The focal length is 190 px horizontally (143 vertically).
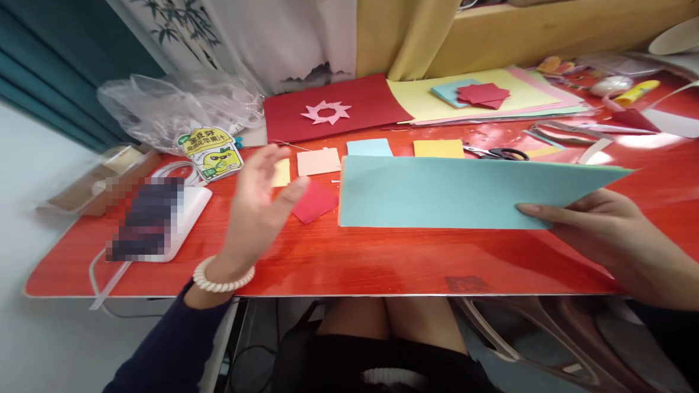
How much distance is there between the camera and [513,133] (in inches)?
14.66

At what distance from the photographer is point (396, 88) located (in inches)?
18.96

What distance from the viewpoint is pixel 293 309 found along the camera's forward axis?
2.805ft

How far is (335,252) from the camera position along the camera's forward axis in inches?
9.51

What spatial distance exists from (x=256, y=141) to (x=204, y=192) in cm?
18.8

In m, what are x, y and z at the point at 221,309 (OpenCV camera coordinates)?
(-0.155, 0.180, 0.204)

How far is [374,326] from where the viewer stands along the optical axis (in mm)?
342

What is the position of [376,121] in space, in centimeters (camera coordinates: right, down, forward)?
(5.4, -21.0, 40.8)

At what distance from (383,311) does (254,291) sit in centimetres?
28.4

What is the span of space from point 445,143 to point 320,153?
22.7 centimetres

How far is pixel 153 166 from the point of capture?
367 millimetres

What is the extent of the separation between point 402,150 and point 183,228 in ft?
1.320

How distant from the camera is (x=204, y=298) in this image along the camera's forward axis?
17.0 cm

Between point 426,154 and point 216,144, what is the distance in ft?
1.314

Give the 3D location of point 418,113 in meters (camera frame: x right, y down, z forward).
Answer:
(0.140, -0.229, 0.413)

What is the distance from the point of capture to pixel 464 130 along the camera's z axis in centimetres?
38.8

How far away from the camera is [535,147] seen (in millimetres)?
353
